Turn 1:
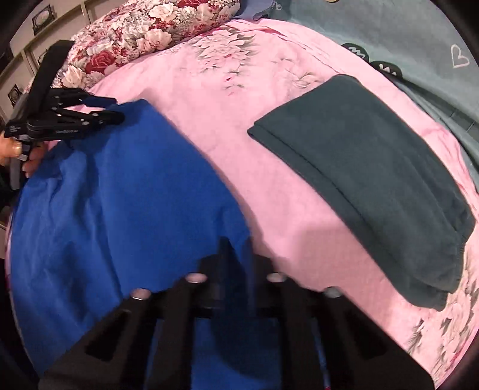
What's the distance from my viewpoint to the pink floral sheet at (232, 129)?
17.7 centimetres
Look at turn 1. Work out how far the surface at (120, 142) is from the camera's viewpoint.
17.3 centimetres
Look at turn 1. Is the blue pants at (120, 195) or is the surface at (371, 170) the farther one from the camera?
the blue pants at (120, 195)
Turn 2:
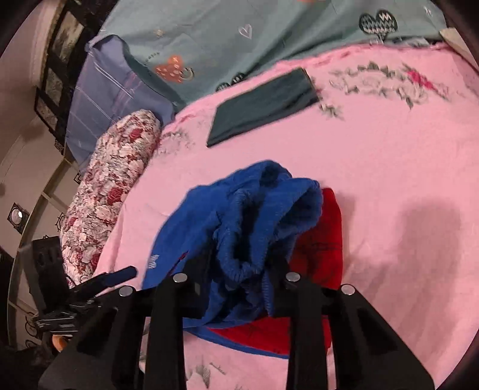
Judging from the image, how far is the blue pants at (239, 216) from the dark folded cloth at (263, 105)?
32.3 centimetres
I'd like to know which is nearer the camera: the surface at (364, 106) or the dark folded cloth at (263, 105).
the surface at (364, 106)
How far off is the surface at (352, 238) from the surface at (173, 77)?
79.4 centimetres
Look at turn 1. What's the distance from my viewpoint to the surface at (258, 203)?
14.2 centimetres
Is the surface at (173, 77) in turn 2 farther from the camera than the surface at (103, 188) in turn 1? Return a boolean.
true
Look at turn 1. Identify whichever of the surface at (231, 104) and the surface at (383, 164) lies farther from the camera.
the surface at (231, 104)
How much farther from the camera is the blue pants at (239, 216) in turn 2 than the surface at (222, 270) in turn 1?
2.8 centimetres
